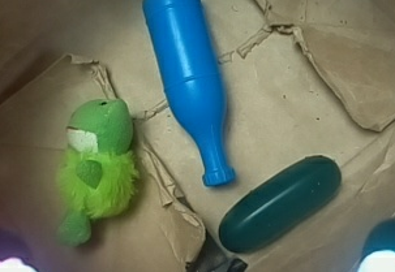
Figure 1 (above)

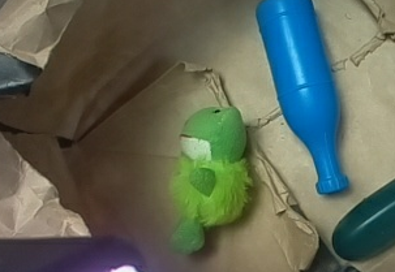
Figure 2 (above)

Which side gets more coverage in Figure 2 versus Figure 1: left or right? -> left
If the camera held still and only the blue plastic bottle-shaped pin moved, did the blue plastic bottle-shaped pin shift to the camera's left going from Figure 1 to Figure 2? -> no
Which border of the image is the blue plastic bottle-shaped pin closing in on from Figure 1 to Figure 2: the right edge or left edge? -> right edge
